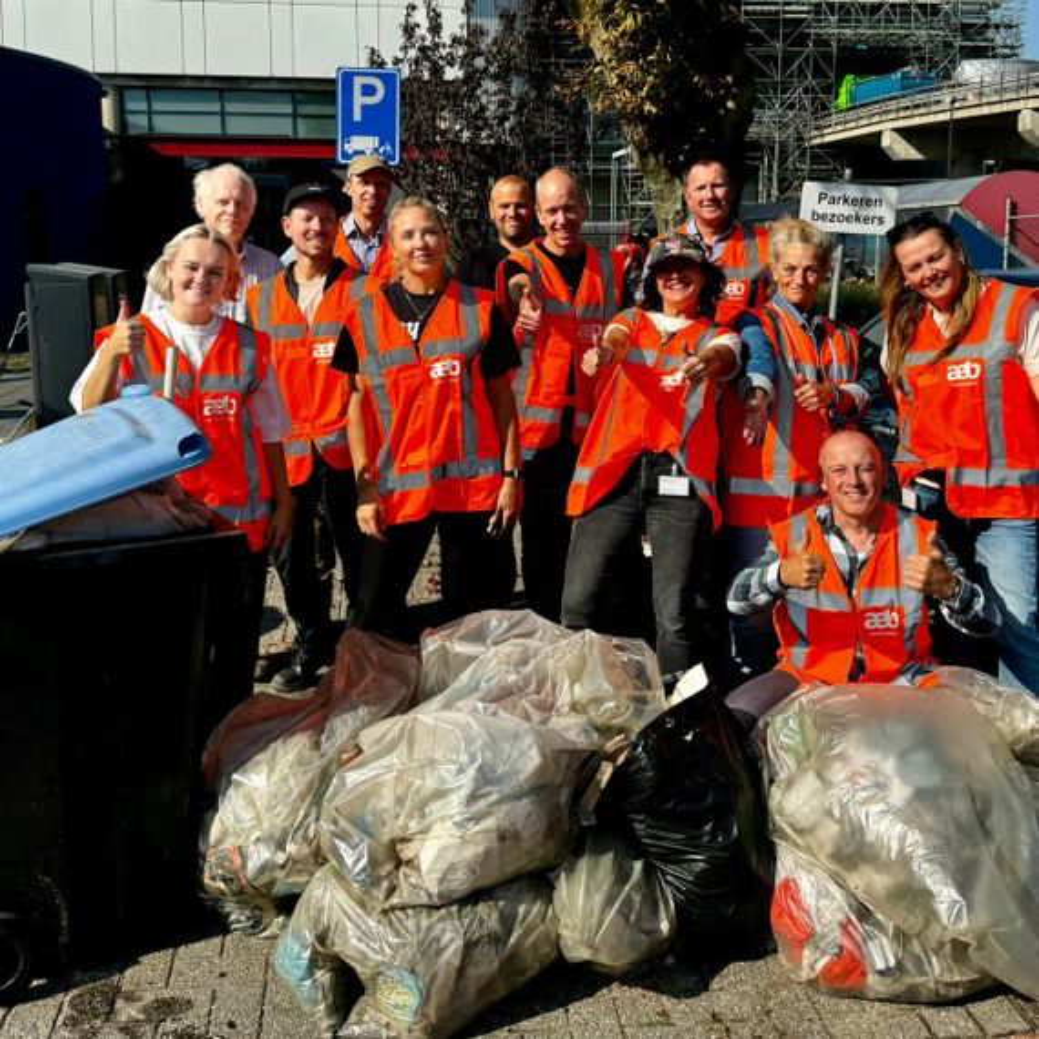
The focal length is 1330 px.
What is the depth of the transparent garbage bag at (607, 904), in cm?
302.7
